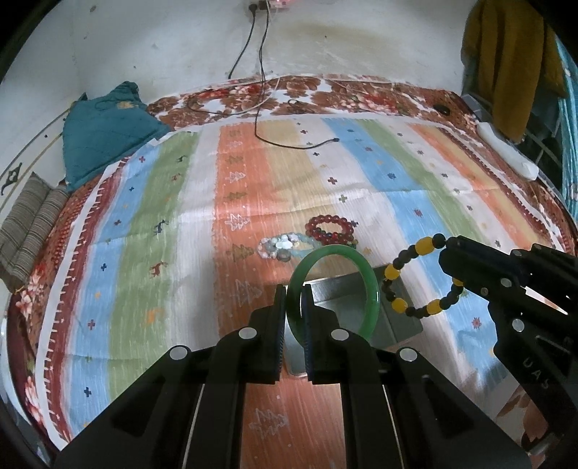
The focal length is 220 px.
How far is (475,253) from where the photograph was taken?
0.095 metres

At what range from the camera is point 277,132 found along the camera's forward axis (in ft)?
1.816

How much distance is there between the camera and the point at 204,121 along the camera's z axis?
62.7cm

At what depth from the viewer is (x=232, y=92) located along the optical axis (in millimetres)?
740

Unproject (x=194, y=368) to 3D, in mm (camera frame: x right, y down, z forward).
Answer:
(-36, 47, 65)

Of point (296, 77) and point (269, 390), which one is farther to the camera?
point (296, 77)

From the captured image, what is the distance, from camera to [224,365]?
62mm

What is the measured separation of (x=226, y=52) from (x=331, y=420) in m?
1.135

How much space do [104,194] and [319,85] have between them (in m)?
0.870

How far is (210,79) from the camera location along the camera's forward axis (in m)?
0.745

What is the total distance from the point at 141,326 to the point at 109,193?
0.396 meters

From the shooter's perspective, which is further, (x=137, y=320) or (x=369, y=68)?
(x=369, y=68)

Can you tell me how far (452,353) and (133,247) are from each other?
524 millimetres

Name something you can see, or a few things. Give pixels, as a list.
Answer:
- black cable (299, 148)
- green jade bangle (365, 267)
- teal cushion (105, 130)
- red bead bracelet (331, 229)
- striped folded cloth (29, 224)
- pale stone bracelet (280, 247)

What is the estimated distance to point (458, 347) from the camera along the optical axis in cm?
21.4

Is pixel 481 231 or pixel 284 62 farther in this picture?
pixel 284 62

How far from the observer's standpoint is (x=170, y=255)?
0.310m

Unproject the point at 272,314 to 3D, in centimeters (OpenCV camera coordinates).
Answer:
(-0.9, 3.4, 9.4)
